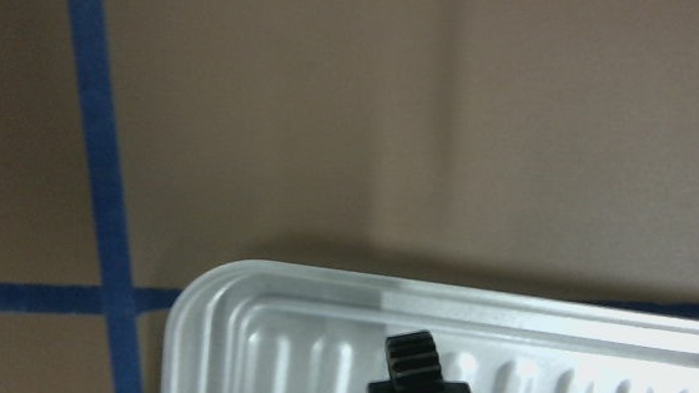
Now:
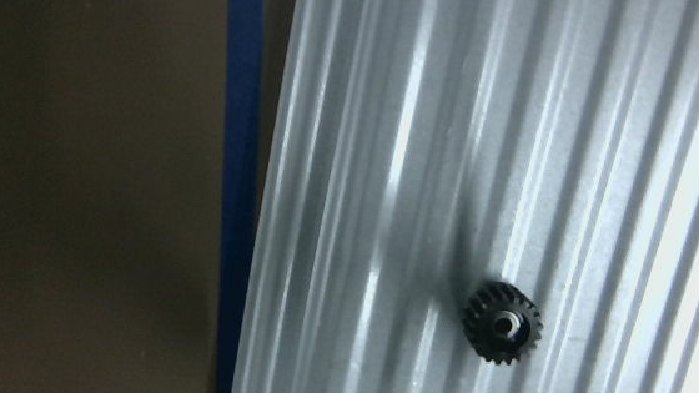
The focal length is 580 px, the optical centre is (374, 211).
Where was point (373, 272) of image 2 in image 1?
out of view
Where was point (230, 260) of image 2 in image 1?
out of view
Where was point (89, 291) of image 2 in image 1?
out of view
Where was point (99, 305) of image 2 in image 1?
out of view
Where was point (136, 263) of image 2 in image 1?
out of view
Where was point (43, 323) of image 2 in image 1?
out of view
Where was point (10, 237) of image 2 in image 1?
out of view
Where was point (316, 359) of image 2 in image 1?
out of view
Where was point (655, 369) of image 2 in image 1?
out of view
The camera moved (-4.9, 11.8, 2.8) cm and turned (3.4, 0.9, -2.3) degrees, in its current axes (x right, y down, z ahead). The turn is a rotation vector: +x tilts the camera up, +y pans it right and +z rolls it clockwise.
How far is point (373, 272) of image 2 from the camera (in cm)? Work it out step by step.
In image 1: out of view, so can't triangulate
Estimated depth ≈ 17.2 cm
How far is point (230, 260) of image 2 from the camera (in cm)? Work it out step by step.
In image 1: out of view, so can't triangulate
Estimated depth ≈ 17.3 cm
